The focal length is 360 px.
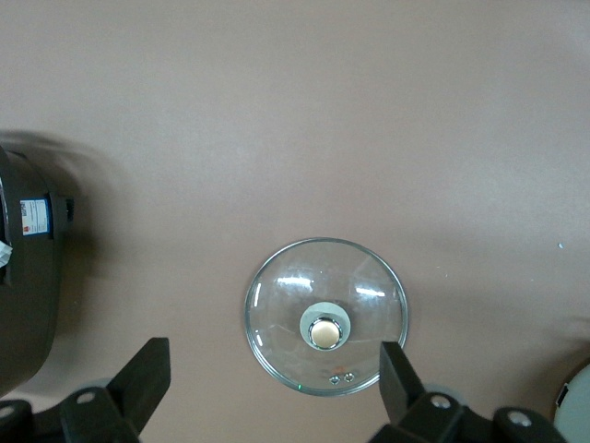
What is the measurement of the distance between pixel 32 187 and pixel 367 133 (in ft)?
1.469

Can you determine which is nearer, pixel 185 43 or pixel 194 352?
pixel 185 43

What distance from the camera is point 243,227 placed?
1.735ft

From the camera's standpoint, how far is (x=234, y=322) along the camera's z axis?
1.784 feet

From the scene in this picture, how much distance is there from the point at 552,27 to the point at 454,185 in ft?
0.785

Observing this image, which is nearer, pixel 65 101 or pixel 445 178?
pixel 445 178

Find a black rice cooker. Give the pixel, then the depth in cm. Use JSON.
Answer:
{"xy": [27, 277], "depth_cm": 44.3}

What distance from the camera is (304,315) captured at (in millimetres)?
494

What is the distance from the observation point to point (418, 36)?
0.485 meters

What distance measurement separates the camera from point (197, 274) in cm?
54.1

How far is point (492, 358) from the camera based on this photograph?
1.691 feet

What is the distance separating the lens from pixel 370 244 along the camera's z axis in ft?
1.691

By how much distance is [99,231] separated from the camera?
54.8cm

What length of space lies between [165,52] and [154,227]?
0.257 metres

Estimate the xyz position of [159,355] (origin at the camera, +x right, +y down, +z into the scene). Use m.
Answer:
(-0.054, 0.051, 0.138)

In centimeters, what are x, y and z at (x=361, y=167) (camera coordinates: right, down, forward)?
(9.0, -8.2, 50.6)

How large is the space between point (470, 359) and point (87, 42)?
2.396ft

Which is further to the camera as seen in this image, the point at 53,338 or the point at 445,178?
the point at 53,338
